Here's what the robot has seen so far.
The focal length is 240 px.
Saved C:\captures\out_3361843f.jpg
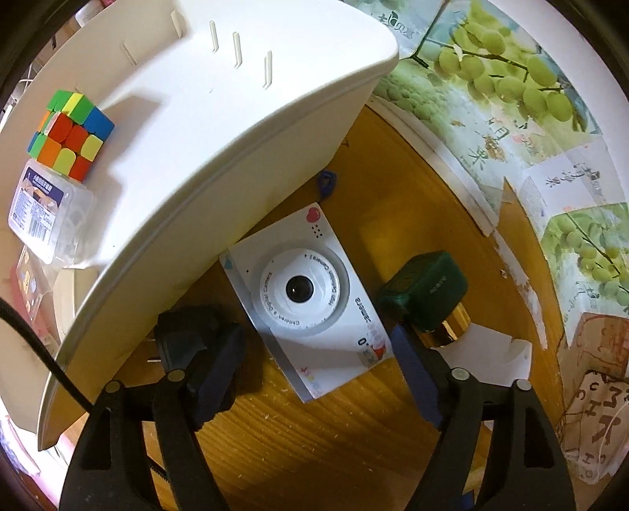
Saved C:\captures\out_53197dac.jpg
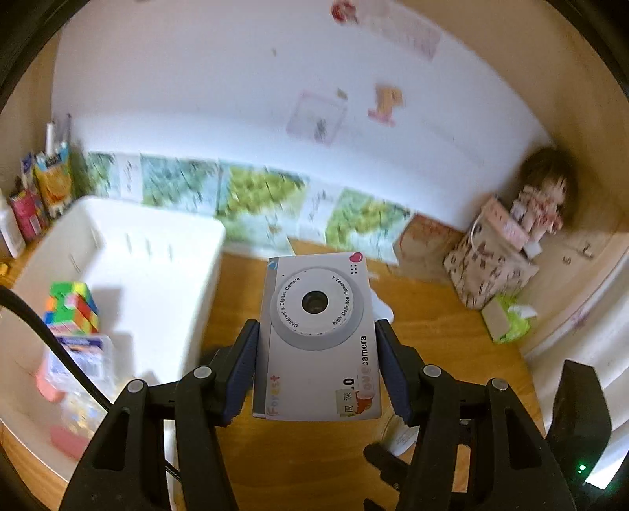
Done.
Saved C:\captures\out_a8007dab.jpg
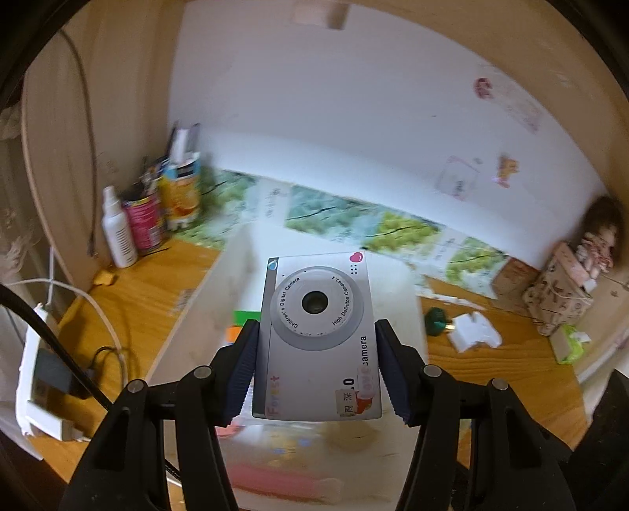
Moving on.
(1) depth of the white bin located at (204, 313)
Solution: 9.3 inches
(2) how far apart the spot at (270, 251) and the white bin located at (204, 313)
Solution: 5.6 inches
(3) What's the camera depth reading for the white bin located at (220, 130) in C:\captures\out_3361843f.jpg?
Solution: 5.2 inches
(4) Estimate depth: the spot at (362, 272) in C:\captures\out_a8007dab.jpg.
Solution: 4.9 inches
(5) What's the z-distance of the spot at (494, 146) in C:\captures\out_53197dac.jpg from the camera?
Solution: 13.2 inches
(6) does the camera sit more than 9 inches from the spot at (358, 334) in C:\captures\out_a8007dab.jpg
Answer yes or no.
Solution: no
